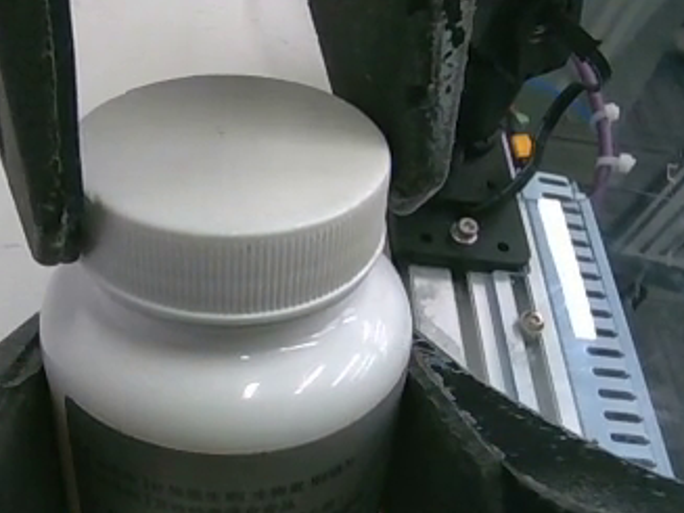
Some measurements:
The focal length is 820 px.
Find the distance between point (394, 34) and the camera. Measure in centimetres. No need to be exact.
about 10 centimetres

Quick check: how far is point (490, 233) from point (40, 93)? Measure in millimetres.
about 362 millimetres

